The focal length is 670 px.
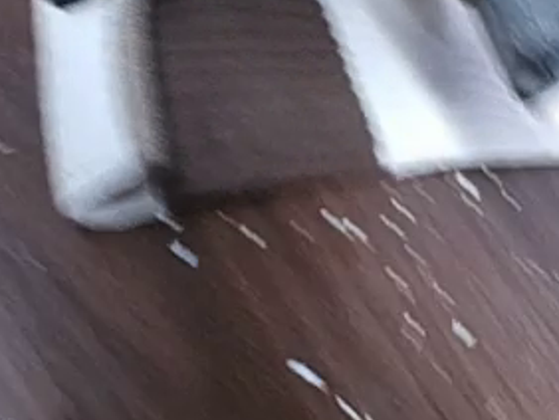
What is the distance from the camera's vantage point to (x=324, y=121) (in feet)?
0.59

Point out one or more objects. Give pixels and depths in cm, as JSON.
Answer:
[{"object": "cream sock", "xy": [246, 68], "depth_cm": 17.8}]

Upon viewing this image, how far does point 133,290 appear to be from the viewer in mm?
146

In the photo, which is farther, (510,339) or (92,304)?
(510,339)

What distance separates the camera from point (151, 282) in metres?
0.15

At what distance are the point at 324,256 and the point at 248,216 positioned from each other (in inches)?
0.83

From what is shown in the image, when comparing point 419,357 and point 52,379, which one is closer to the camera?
point 52,379

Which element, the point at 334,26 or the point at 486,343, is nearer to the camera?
the point at 486,343

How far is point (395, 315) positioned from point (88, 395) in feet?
0.25

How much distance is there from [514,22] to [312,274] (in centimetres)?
7.7

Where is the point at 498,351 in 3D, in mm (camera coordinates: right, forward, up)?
(58, 173, -39)

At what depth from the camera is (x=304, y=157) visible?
175mm

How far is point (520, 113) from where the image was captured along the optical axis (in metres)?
0.21

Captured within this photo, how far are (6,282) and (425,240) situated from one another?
0.11 m

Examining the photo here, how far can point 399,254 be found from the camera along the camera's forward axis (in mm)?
174

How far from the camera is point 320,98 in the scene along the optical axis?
0.18 meters

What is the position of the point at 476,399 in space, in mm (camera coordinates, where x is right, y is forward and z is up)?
(50, 165, -50)

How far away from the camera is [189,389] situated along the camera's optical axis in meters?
0.14
